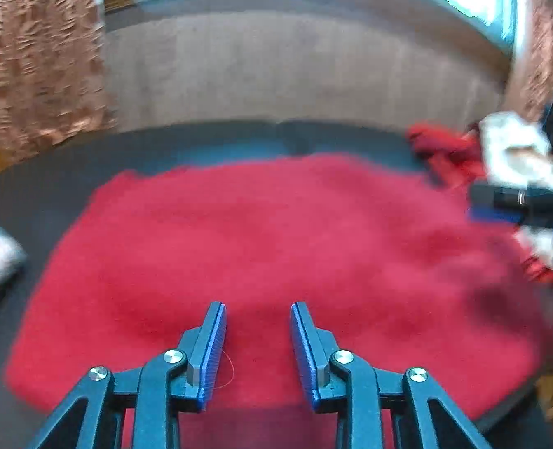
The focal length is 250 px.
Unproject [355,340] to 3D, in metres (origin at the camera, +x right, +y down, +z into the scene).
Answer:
(0.037, 0.053, 0.104)

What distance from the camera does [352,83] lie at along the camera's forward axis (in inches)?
24.00

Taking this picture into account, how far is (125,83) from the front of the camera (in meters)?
0.466

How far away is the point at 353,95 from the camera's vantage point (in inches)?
24.97

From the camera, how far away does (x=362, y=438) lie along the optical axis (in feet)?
0.133

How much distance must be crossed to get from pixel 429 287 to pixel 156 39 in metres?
0.653

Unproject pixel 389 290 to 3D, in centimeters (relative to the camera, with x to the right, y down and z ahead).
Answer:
(6.2, 3.5, 12.5)

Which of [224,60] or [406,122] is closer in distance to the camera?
[224,60]

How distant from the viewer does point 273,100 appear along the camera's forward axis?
60.8 cm

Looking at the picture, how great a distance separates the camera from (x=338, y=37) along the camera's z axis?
1.706 feet

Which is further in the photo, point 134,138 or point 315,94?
point 315,94

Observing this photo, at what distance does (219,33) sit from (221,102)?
0.186 metres

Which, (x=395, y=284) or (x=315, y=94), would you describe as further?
(x=315, y=94)

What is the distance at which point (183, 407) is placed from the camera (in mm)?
59

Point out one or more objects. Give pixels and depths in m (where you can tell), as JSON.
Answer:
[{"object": "red sweater", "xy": [275, 266]}, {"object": "wall", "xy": [296, 73], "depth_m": 0.571}, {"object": "dark table", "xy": [45, 200], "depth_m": 0.178}]

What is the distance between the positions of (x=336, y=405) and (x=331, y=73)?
2.325 ft

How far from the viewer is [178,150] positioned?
25.3 centimetres

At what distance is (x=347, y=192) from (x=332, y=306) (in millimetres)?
97
